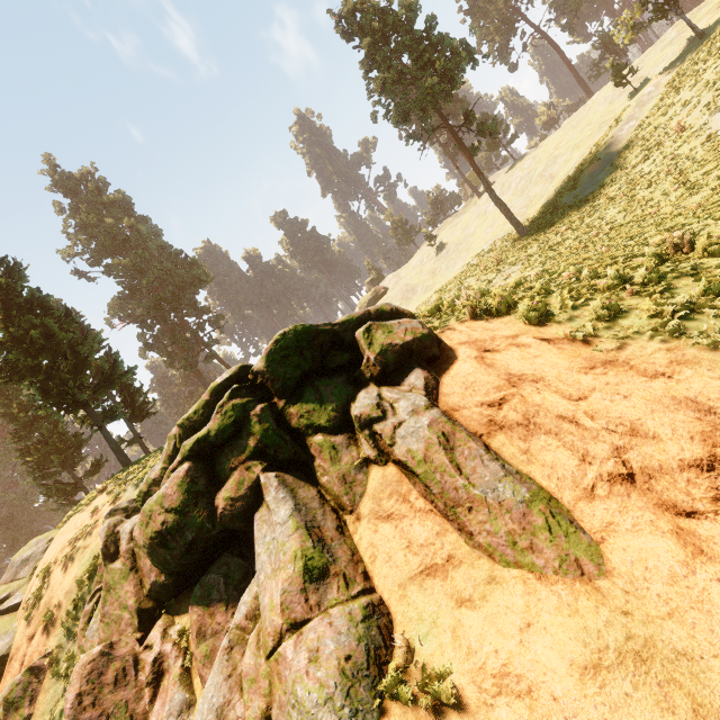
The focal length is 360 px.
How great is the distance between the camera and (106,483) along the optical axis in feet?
51.0

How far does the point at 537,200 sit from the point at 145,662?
138 feet

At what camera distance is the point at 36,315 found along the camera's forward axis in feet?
61.8

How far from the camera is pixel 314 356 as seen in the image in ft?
26.6

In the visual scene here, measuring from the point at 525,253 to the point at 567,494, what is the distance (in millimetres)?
21476

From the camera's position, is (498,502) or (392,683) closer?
(392,683)

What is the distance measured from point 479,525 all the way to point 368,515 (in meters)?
2.08

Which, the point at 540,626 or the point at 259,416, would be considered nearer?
the point at 540,626

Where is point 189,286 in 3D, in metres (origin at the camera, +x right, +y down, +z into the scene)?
(-21.72, -9.39, 45.88)

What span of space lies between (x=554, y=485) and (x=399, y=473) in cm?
247

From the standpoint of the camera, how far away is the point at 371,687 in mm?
4367

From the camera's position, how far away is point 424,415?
21.5 ft

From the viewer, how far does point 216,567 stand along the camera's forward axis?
800cm

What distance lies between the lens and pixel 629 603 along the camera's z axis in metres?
4.11

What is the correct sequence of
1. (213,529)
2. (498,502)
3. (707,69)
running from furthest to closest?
(707,69), (213,529), (498,502)

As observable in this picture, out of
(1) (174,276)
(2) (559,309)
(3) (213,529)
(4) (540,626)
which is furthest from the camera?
(1) (174,276)

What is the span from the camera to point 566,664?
3.91 meters

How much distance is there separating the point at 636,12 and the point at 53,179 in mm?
61833

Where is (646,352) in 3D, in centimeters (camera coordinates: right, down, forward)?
(515, -13, 647)

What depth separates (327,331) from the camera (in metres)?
8.30

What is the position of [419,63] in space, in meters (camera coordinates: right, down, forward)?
(4.41, -22.14, 26.89)

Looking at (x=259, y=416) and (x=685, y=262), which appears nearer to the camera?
(x=259, y=416)

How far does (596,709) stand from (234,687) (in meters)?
4.93
